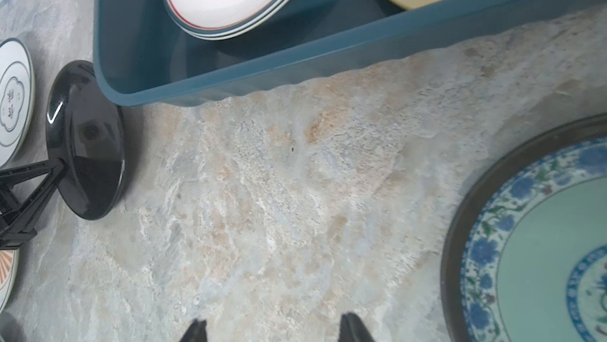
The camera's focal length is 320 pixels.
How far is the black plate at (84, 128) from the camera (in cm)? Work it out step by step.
Physical span ≈ 15.7 cm
Edges: (80, 60), (90, 219)
Apparent span = sqrt((90 - 80)^2 + (219 - 60)^2) = 159 px
Depth = focal length * physical span / apparent span = 320 * 15.7 / 159 = 31.6 cm
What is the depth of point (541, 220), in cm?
15.5
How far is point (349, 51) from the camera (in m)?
0.144
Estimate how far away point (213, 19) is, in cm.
24.8
